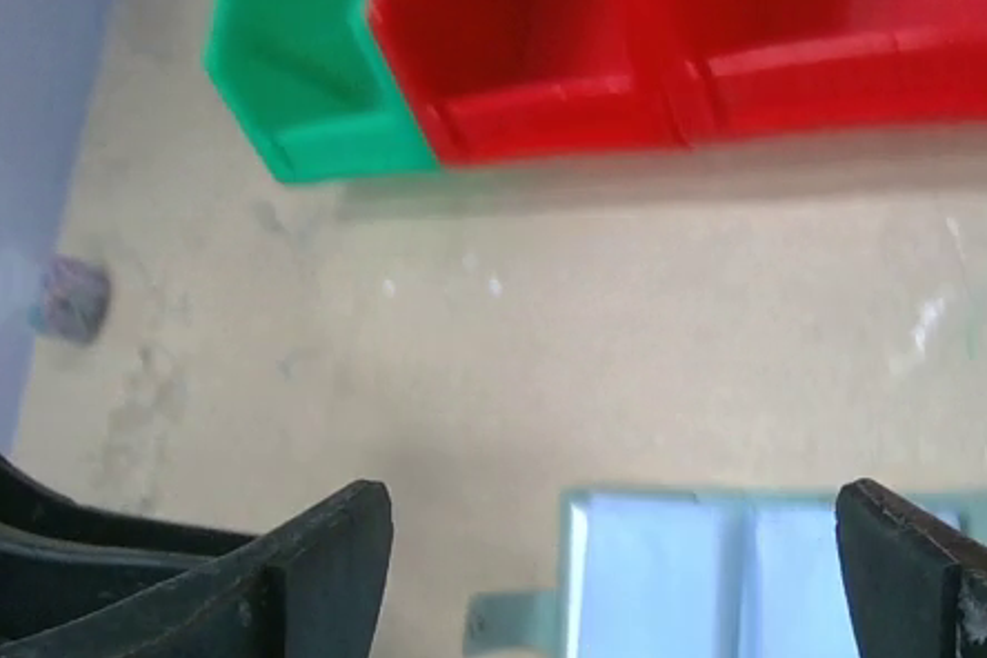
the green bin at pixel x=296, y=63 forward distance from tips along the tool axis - 31.7 centimeters.
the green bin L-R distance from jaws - 15.7 centimeters left.
